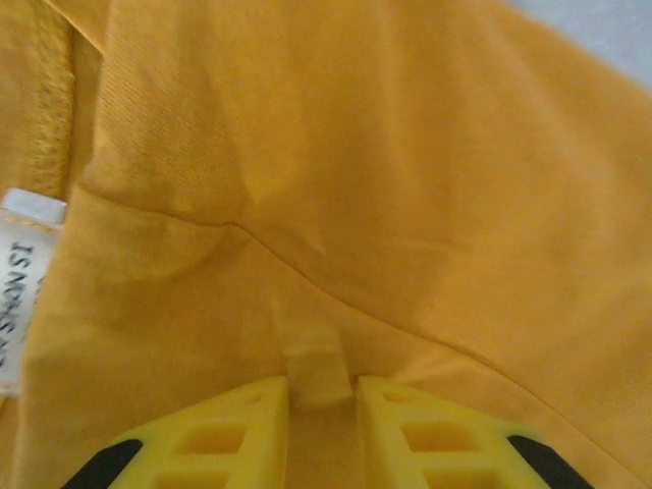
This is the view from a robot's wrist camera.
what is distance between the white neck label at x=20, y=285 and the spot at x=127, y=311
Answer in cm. About 2.6 cm.
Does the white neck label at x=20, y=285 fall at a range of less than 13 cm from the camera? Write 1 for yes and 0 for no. 1
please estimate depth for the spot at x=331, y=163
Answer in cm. About 9.5 cm.
